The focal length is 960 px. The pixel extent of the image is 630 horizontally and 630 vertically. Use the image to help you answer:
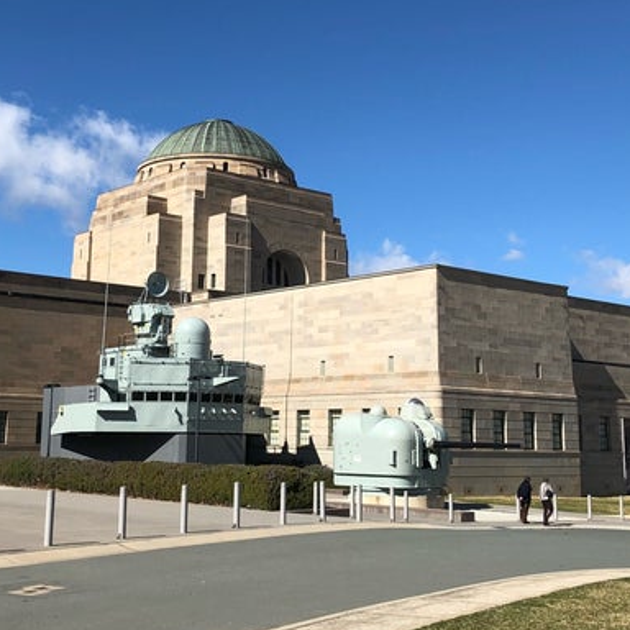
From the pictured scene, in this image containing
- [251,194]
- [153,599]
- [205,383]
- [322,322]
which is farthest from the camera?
[251,194]

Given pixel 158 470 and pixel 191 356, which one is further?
pixel 191 356

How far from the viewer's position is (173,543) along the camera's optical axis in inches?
721

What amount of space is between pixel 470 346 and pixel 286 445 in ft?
36.0

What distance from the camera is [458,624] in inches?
412

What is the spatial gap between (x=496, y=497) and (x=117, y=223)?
38.9 metres

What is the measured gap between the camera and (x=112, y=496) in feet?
107

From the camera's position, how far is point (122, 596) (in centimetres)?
1236

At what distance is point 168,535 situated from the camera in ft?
64.5

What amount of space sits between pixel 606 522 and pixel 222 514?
13.0m

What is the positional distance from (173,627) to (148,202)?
60856mm

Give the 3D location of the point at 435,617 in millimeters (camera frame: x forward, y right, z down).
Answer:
(10958, 1336, 3348)

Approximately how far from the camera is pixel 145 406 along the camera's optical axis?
136 ft

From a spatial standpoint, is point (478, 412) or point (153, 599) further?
point (478, 412)

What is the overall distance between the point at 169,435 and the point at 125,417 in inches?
88.6

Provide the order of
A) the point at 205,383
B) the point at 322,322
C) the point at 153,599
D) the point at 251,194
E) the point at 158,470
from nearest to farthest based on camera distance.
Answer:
the point at 153,599 < the point at 158,470 < the point at 205,383 < the point at 322,322 < the point at 251,194

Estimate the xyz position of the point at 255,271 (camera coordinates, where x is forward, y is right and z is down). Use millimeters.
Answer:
(68279, -4261, -3096)

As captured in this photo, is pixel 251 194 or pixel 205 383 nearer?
pixel 205 383

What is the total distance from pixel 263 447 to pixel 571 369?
16.8 meters

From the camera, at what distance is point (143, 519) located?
23445 millimetres

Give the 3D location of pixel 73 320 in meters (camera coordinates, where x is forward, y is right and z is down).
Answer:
(58.81, -14.80, 0.34)

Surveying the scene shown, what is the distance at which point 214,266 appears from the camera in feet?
218

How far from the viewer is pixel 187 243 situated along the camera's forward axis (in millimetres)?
66963
